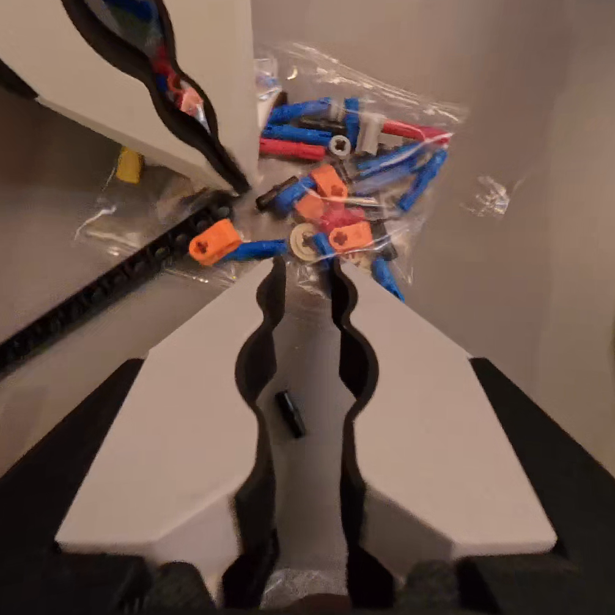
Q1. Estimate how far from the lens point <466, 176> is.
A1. 178mm

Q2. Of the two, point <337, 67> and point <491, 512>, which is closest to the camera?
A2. point <491, 512>

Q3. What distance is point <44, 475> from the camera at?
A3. 71mm

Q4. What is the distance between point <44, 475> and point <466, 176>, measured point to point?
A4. 160mm

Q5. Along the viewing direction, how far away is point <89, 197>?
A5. 165mm

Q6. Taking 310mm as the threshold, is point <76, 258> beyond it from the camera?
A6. no

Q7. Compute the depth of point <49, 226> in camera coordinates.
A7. 163mm

